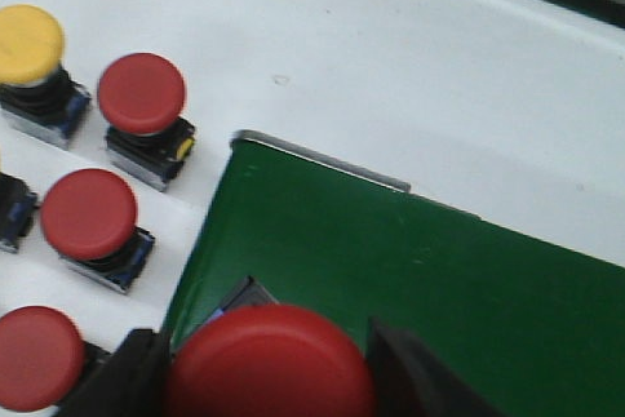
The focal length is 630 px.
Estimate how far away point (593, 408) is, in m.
0.253
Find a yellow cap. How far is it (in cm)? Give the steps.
Pixel: (20, 41)
Endpoints: (19, 5), (19, 84)
Size in the image = 84 - 5 = 79 px
Actual size: about 3.6 cm
Distance from the camera = focal length * actual size / size in the image = 630 * 3.6 / 79 = 28.7 cm
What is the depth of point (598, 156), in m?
0.367
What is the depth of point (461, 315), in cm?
25.9
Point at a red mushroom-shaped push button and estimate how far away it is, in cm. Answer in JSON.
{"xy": [30, 354], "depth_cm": 23.7}
